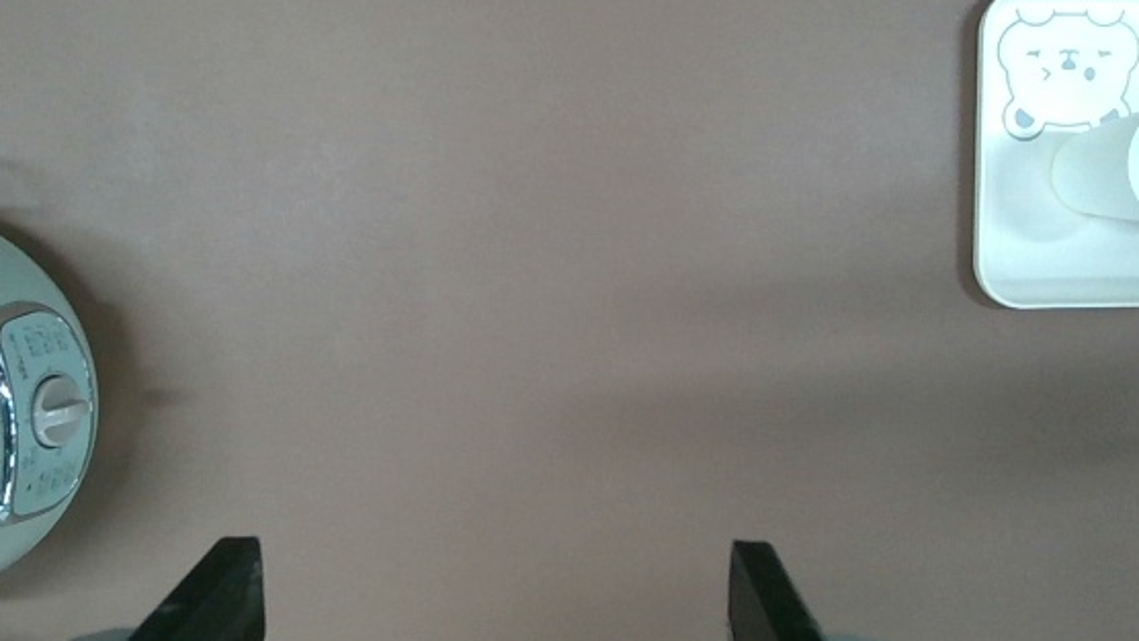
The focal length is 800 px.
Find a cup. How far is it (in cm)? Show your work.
Pixel: (1127, 171)
Opposite edges: (1122, 119), (1122, 218)
Apparent span = 218 − 119 = 99 px
Actual span ≈ 6.1 cm
Distance from the camera = focal length × actual span / apparent span = 800 × 6.1 / 99 = 49.3 cm
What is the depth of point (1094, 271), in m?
0.555
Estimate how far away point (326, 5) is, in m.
0.522
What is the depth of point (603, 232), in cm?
54.0
